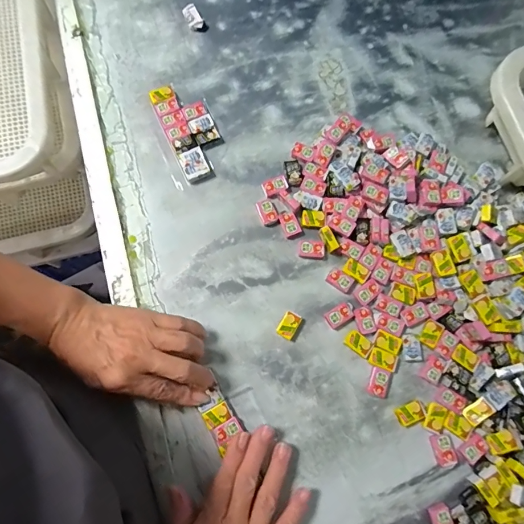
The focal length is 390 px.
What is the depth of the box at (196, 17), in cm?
47.4
